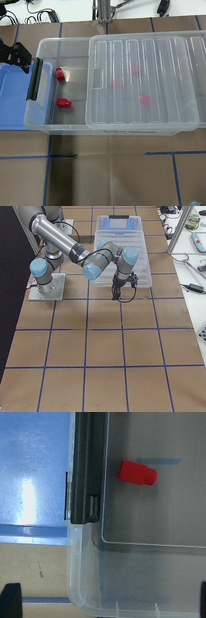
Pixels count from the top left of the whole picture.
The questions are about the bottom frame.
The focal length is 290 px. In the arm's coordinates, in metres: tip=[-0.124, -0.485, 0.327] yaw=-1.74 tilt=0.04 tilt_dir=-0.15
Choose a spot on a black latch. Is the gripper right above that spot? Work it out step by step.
Black latch: pixel (87, 435)
Going straight down, the gripper lands at: (97, 501)
Offset right in the image ≈ -0.015 m
Offset up in the image ≈ 0.094 m
Image right, in the arm's axes = (cos(yaw), sin(yaw)) = (cos(-1.74), sin(-1.74)) = (-0.168, -0.986)
Image up, in the arm's axes = (-sin(yaw), cos(yaw)) = (0.986, -0.168)
Move = offset right × image right + offset up × image up = -0.015 × (-0.168, -0.986) + 0.094 × (0.986, -0.168) = (0.095, -0.001) m
Goal = tip + move = (-0.124, -0.485) + (0.095, -0.001) = (-0.029, -0.486) m
Distance to move = √(0.095² + (-0.001)²) = 0.095 m
Lined up (within 0.02 m)? 0.095 ≥ 0.02, so no
